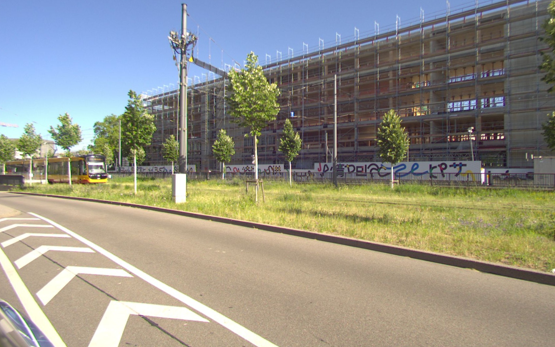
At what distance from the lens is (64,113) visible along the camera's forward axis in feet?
83.9

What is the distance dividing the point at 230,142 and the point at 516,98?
32.8 meters

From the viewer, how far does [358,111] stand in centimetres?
4660

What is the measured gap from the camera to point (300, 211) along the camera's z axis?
11.0m

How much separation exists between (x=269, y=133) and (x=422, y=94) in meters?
26.4

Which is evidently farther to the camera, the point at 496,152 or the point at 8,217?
the point at 496,152

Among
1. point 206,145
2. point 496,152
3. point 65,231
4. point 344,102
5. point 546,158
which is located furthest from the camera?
point 206,145

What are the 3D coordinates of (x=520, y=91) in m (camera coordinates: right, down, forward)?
(27.30, -8.98, 35.80)

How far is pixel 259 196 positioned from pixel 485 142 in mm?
36295

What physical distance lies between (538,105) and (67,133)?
4562 cm

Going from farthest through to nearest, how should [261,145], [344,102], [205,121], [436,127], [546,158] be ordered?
[205,121] → [261,145] → [344,102] → [436,127] → [546,158]

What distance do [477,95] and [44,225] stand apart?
43.5 m

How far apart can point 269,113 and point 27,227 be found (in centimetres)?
828

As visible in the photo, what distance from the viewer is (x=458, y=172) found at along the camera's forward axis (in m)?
33.6

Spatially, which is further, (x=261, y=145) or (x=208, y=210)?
(x=261, y=145)

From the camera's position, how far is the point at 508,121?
36.4 metres

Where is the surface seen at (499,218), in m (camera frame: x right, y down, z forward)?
(6.36, 1.26, 9.23)

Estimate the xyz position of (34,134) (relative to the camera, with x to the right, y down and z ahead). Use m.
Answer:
(-23.61, -3.68, 32.31)

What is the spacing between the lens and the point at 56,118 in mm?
25482

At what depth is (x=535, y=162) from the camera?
35.1m

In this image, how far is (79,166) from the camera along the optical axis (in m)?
37.0

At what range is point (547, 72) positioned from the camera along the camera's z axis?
294 inches

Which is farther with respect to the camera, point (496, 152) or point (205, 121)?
point (205, 121)
